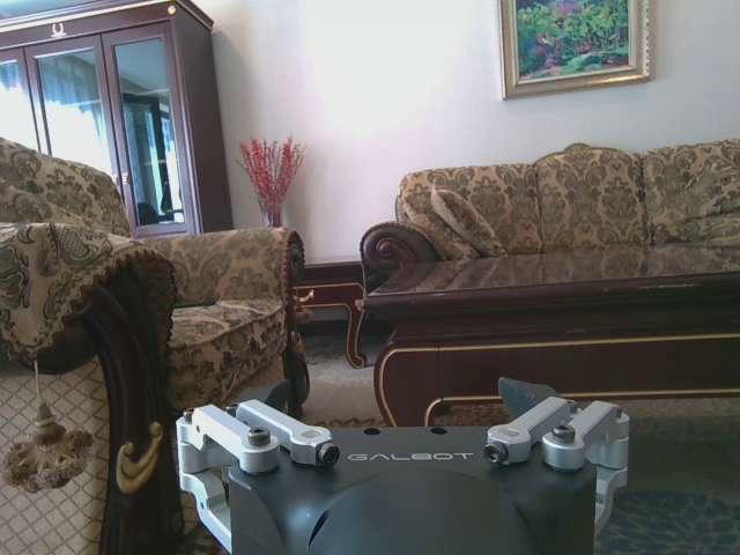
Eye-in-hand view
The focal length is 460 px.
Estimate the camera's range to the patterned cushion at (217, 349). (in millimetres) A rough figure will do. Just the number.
969
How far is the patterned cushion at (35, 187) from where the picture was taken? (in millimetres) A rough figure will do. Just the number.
1267
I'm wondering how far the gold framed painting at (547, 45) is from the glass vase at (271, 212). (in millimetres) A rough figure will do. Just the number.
1857
